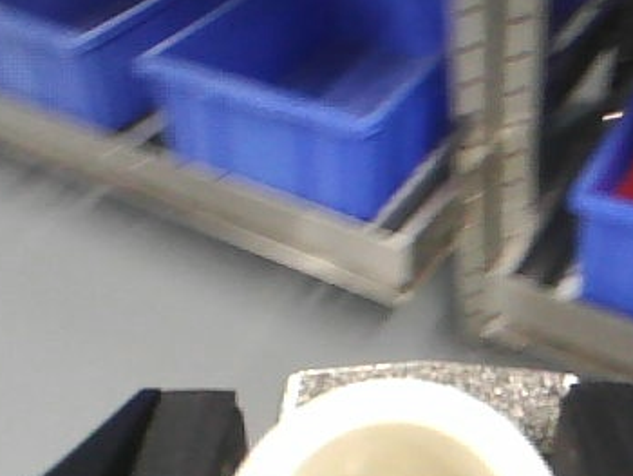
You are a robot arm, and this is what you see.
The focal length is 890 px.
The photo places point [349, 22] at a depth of 1.3 meters.
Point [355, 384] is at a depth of 0.1 meters.
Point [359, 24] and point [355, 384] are 1.3 meters apart.
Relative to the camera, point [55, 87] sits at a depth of 1.2 meters.
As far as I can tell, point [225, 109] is 1.0 meters from the camera.
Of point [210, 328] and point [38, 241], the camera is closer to point [210, 328].
